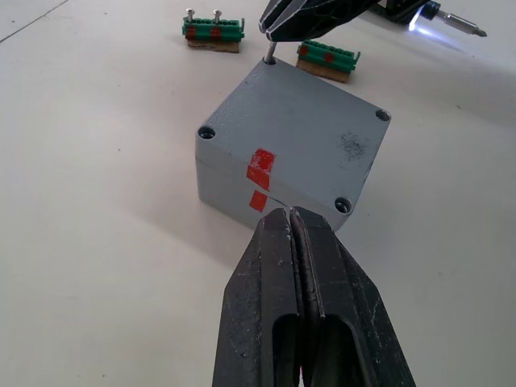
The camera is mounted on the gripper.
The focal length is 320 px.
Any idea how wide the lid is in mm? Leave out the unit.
76
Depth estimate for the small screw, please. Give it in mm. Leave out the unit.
171
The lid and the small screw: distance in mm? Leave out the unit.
54
